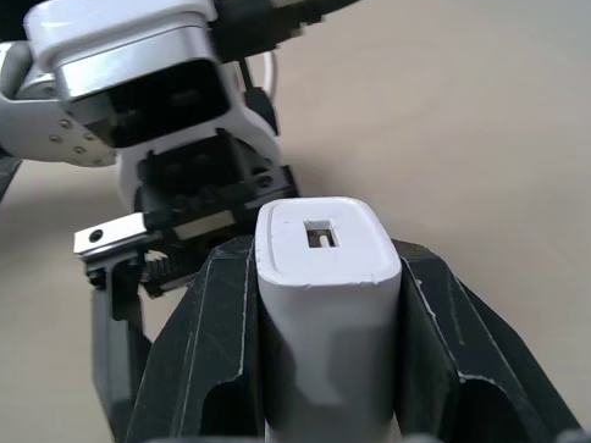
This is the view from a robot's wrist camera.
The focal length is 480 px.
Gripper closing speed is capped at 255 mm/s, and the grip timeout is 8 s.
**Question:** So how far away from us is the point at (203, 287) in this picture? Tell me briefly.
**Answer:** Estimated at 7.3 cm.

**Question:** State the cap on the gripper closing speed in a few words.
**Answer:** 255 mm/s

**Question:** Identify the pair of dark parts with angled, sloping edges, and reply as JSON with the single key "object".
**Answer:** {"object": "gripper fingers"}

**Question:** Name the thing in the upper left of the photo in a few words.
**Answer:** part of a robot arm

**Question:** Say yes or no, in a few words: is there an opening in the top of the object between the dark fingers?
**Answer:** Yes, there is.

